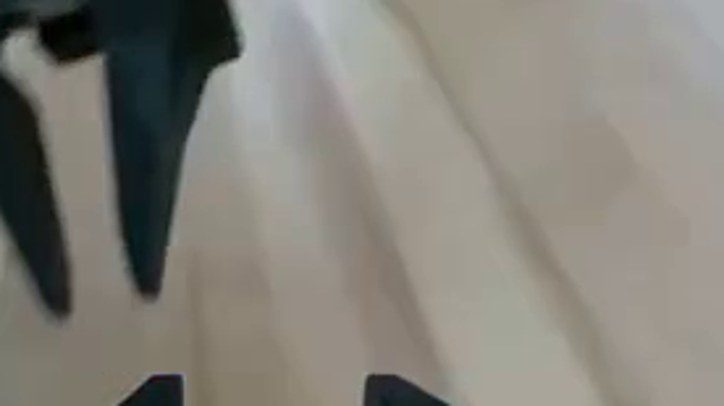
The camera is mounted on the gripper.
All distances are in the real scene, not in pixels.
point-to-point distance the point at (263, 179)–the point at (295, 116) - 1.7 inches
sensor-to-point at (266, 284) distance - 11.2 inches
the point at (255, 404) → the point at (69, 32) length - 4.7 inches
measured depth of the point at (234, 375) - 10.0 inches
